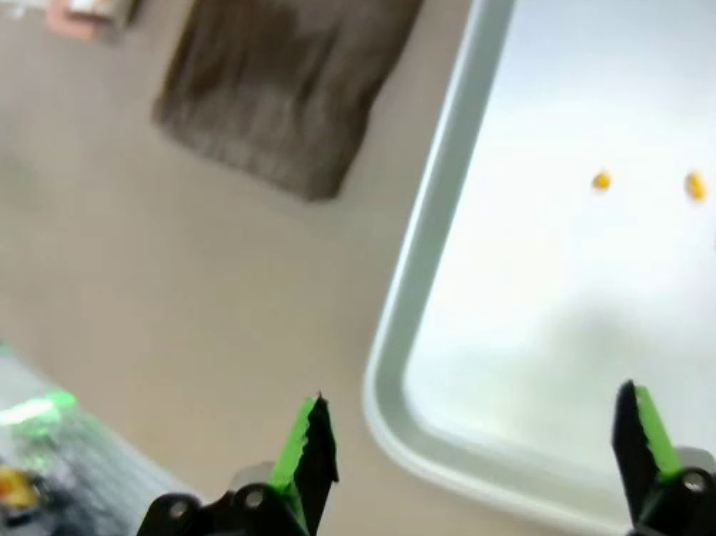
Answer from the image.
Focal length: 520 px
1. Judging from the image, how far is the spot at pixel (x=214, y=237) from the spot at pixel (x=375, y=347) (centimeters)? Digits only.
14.4
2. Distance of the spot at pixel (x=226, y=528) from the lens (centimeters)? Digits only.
8.8
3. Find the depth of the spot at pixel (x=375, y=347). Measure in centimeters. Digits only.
27.8
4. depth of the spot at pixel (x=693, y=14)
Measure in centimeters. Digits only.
22.0
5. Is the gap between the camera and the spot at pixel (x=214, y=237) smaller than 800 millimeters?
Yes.
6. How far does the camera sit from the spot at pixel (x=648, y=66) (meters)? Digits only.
0.235
